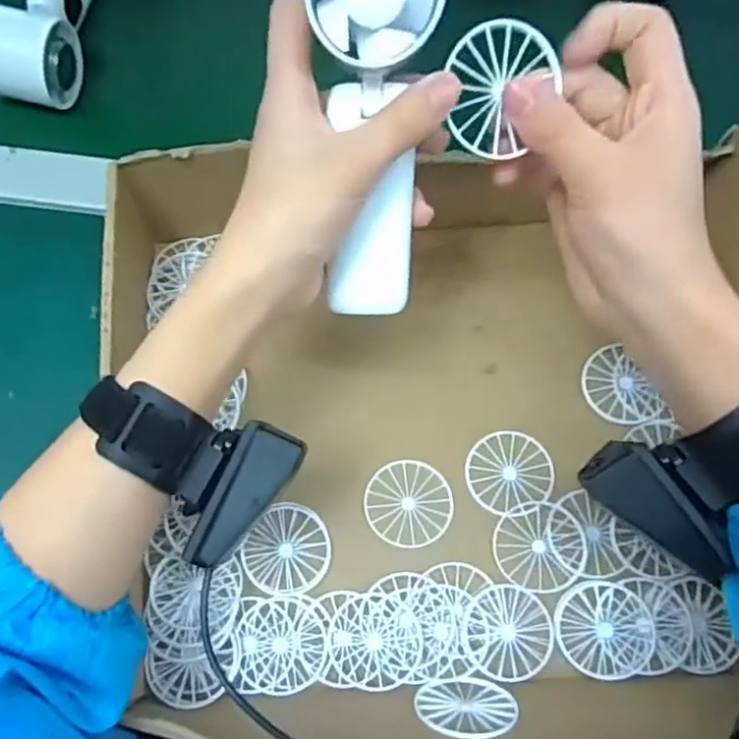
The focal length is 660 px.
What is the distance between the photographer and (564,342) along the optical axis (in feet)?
1.387

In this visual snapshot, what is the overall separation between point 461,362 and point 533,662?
184mm

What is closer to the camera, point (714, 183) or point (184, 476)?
point (184, 476)

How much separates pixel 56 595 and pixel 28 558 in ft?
0.059

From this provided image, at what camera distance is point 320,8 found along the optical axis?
0.919 feet

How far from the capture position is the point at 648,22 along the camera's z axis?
11.55 inches

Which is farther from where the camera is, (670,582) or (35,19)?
(35,19)

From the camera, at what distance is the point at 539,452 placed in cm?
39.6

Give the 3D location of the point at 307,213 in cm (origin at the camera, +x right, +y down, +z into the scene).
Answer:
(-2.7, -6.1, 27.4)

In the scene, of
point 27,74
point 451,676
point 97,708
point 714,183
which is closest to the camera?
point 97,708

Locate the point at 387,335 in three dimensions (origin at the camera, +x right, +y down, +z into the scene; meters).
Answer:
(0.010, -0.018, 0.427)

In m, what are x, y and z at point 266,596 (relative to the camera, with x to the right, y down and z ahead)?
(-0.059, 0.130, 0.354)

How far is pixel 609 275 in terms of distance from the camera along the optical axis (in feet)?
0.954

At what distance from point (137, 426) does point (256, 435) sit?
5.3cm

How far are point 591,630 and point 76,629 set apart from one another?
0.883 ft

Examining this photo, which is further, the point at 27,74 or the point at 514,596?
the point at 27,74

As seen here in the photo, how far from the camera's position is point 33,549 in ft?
0.794

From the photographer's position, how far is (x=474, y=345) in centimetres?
42.9

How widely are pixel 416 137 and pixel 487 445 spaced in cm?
18.8

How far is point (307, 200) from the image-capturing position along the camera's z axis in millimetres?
273

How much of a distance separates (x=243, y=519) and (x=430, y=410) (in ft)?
0.571

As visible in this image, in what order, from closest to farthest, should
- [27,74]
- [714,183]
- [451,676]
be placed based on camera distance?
[451,676], [714,183], [27,74]

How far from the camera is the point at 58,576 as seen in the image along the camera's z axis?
9.50 inches
